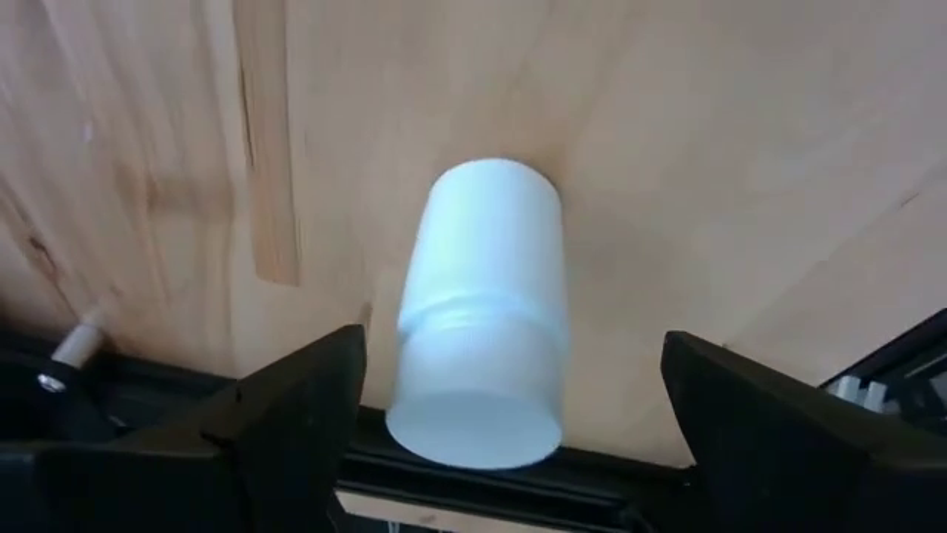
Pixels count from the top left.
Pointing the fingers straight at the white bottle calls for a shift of 0.9 centimeters left and 1.4 centimeters up.
